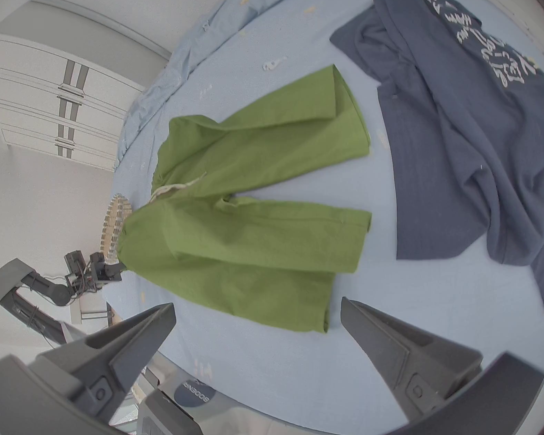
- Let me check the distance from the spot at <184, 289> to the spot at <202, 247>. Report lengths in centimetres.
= 12.2
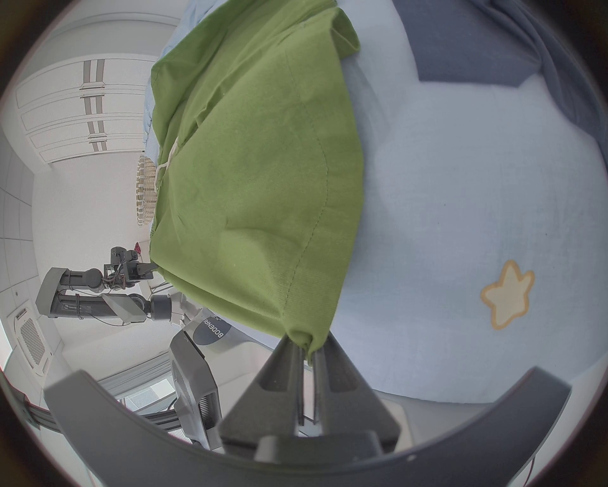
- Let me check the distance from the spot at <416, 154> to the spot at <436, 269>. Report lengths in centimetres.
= 6.1
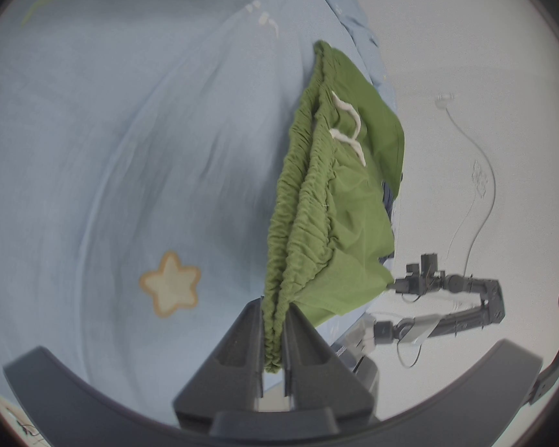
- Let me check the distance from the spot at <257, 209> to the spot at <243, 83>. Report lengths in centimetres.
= 9.8
